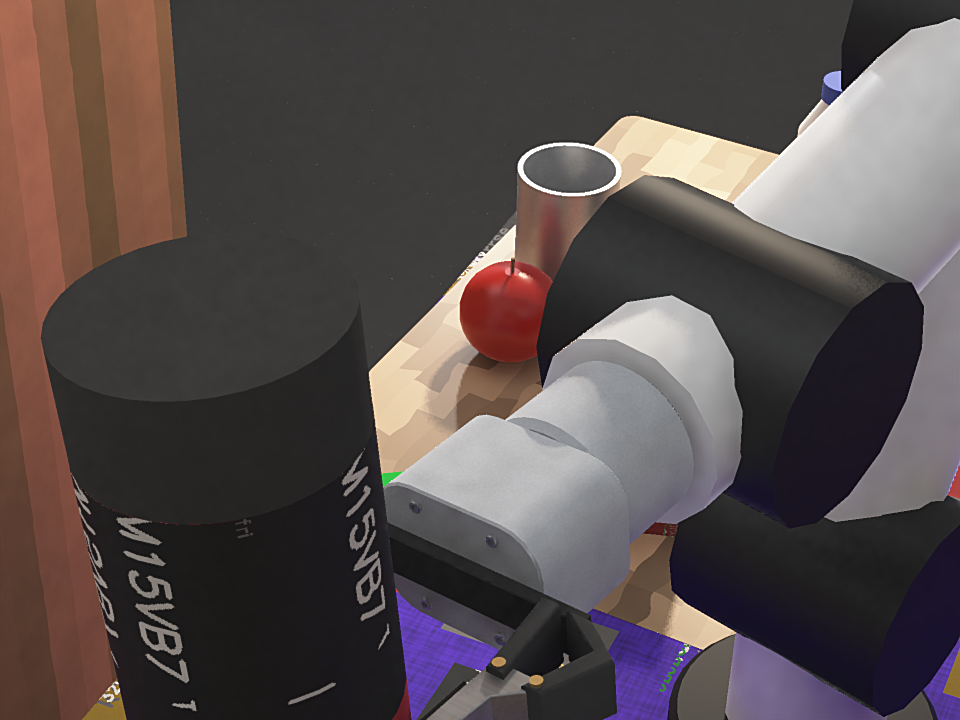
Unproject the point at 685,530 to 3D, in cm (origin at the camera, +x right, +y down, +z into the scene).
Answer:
(9.7, 8.0, 95.1)

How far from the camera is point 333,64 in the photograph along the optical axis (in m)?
3.244

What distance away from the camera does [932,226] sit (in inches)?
31.84

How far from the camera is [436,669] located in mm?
1096

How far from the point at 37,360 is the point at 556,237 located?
19.56 inches

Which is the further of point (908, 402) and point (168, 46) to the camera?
point (168, 46)

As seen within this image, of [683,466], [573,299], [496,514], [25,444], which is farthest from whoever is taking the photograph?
[25,444]

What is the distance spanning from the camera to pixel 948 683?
3.597 ft

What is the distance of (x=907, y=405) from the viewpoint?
2.942 feet

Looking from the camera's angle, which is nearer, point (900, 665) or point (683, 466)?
point (683, 466)

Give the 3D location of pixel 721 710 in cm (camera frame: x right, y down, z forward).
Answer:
(12.3, 17.8, 102.8)

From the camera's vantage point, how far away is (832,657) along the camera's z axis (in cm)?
91.6

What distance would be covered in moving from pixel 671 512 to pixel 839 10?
9.197 feet

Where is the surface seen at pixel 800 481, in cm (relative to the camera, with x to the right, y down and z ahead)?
(12.2, 4.6, 77.0)

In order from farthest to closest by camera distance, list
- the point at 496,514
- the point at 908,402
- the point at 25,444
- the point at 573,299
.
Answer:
the point at 25,444
the point at 908,402
the point at 573,299
the point at 496,514

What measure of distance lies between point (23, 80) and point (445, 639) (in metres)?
0.608

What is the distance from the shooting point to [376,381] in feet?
4.282

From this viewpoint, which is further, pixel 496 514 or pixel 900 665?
pixel 900 665

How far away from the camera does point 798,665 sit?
0.950 meters

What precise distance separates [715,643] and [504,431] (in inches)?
15.25

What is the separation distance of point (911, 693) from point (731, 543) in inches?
4.56

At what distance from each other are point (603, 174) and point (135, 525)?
2.787 ft

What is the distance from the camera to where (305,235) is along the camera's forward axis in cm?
283.3
